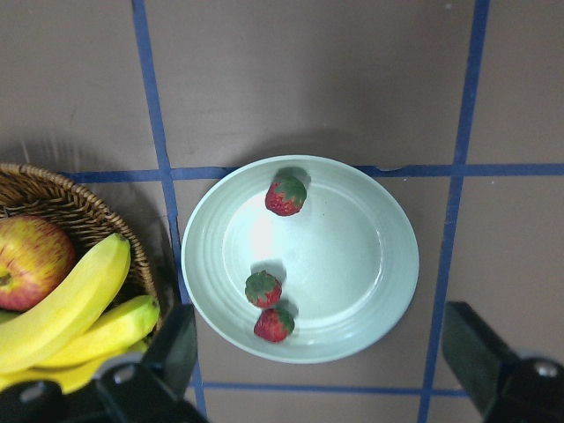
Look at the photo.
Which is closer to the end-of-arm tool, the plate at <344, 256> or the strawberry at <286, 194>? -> The strawberry
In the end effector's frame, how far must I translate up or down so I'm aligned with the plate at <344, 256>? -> Down by 41 mm
